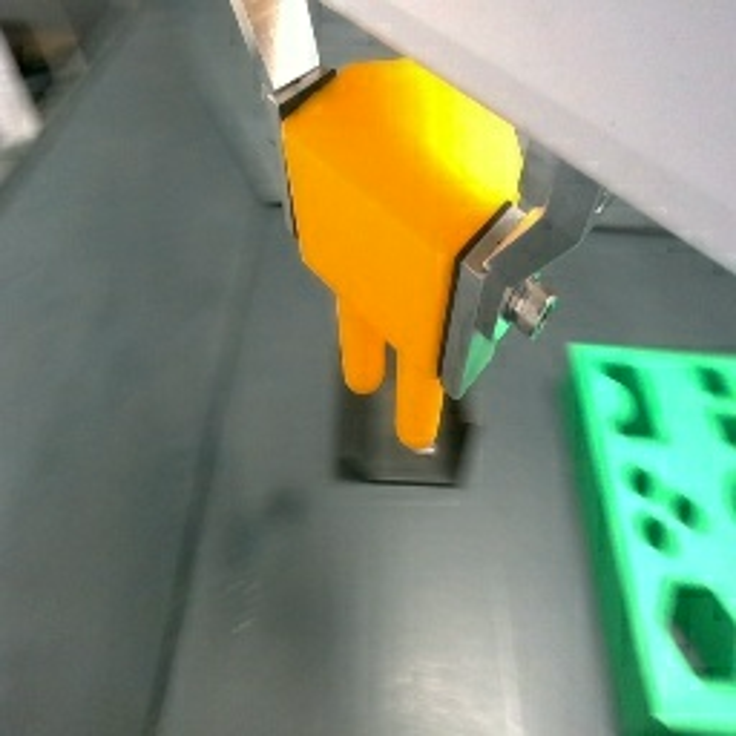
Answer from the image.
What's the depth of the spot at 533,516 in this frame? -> Approx. 0.382 m.
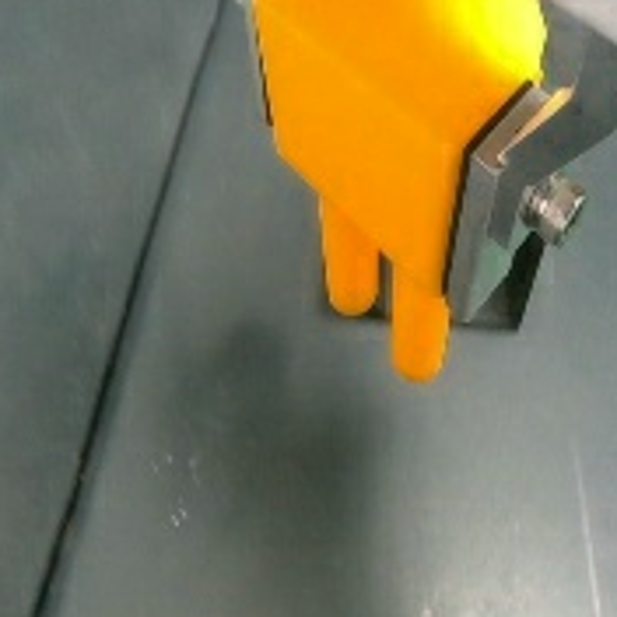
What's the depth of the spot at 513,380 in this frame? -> Approx. 0.292 m.
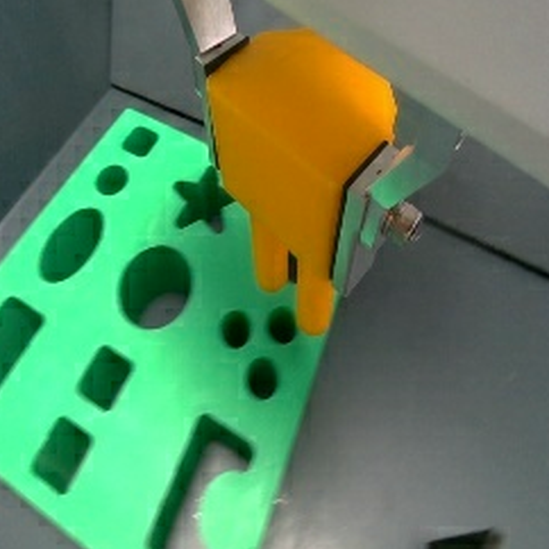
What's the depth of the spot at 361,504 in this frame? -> Approx. 0.245 m.
